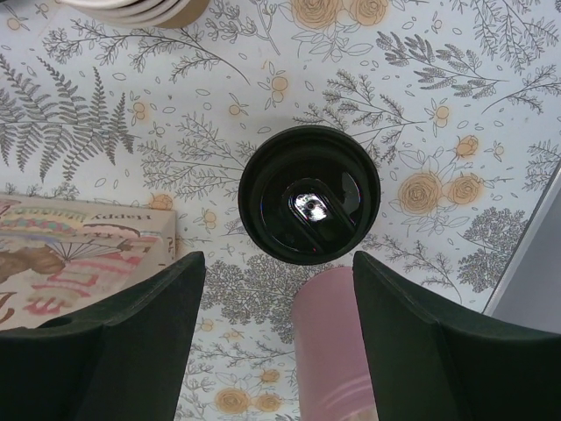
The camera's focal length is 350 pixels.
Operator: Are the gripper fingertips closer than 3cm to the black lid? True or false?
Robot: False
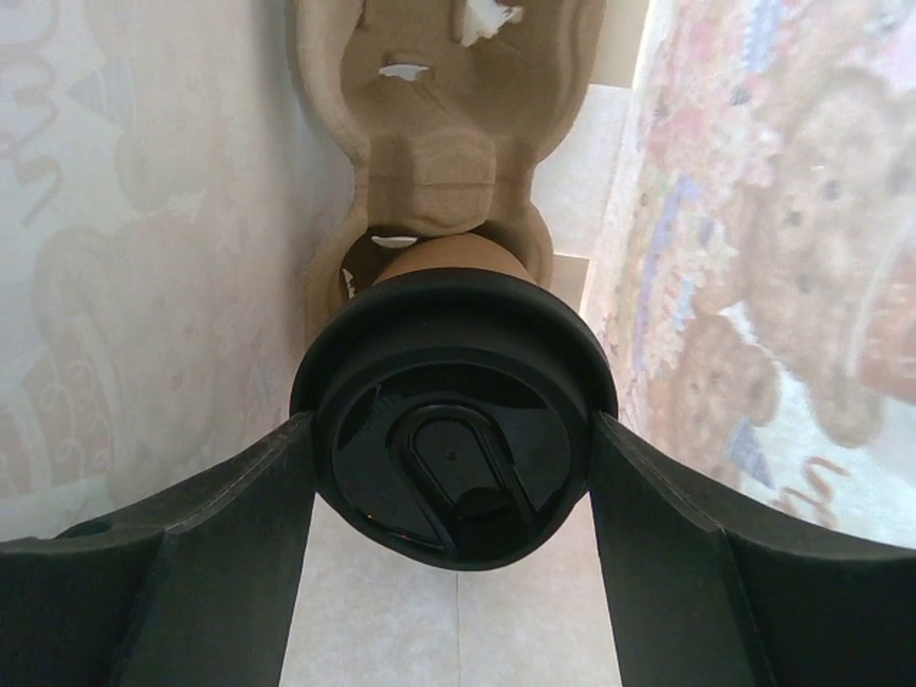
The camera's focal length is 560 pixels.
Operator: Are the gripper fingertips closer than 4cm to the black lid? True or false?
Robot: True
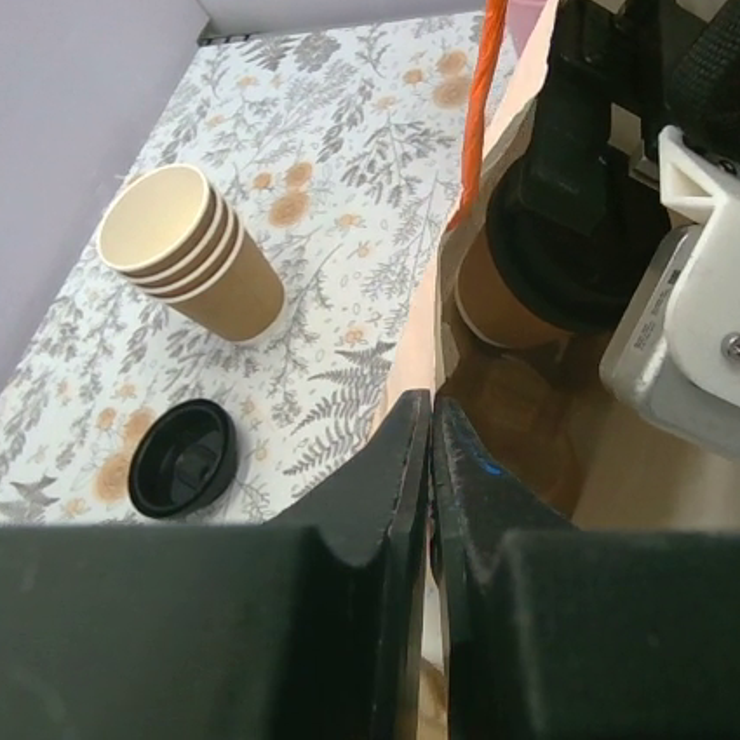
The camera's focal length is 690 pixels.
Operator: Are the gripper fingertips closer than 18cm to the black lid? True or false?
Robot: False
